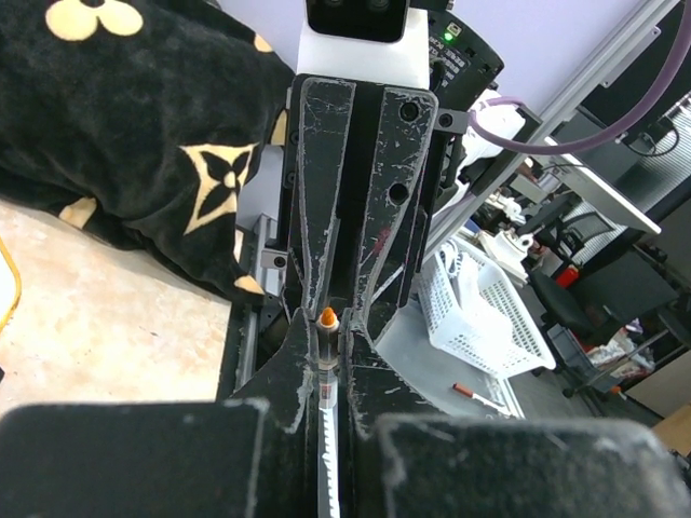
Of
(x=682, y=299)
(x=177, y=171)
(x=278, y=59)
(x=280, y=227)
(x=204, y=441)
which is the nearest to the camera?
(x=204, y=441)

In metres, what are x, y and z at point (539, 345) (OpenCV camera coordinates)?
(0.387, 0.174, 0.942)

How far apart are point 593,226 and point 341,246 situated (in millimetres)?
4839

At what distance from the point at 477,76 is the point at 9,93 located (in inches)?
18.54

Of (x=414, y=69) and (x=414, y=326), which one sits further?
(x=414, y=326)

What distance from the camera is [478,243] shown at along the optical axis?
59.72 inches

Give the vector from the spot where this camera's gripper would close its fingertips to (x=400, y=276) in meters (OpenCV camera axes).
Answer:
(0.030, -0.011, 0.065)

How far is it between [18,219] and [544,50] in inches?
30.17

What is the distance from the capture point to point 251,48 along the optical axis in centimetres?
62.1

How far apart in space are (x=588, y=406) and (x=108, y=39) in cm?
383.9

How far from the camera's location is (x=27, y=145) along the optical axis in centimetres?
49.6

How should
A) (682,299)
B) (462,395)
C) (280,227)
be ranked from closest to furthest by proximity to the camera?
(280,227), (462,395), (682,299)

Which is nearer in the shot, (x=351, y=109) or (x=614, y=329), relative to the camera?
(x=351, y=109)

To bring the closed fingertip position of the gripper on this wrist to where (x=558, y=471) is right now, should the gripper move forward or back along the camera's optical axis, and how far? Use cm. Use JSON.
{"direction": "back", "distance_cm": 11.8}

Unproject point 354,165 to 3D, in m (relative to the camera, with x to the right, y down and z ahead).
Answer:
(0.003, -0.038, 0.190)

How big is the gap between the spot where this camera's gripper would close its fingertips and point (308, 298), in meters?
0.02

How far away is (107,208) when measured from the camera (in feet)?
1.83

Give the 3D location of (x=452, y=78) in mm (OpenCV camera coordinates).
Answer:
(59, -99, 257)

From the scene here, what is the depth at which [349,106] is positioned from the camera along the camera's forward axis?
185mm

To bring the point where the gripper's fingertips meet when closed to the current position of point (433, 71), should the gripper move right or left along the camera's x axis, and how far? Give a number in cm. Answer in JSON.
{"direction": "right", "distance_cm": 5.2}

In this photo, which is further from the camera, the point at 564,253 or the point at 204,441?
the point at 564,253

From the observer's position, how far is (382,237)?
0.18 meters

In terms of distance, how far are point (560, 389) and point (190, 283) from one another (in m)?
3.42

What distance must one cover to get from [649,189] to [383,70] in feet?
15.61

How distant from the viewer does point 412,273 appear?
0.22m

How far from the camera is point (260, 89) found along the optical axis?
0.62m

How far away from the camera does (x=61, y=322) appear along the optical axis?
0.46 m
